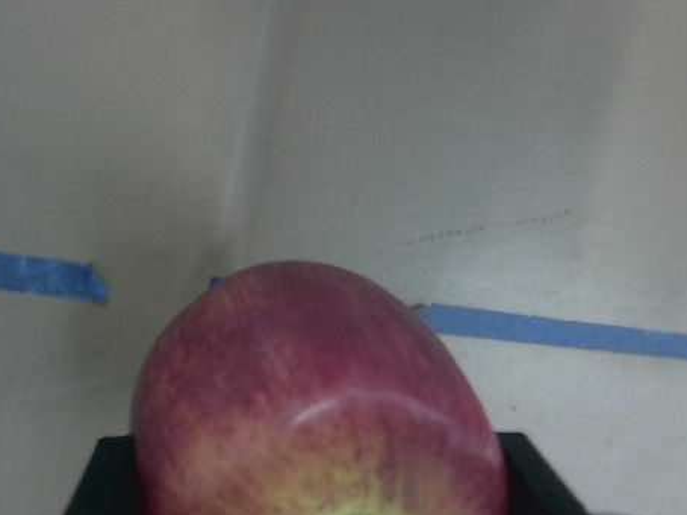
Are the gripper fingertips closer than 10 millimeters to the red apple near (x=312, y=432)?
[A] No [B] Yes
A
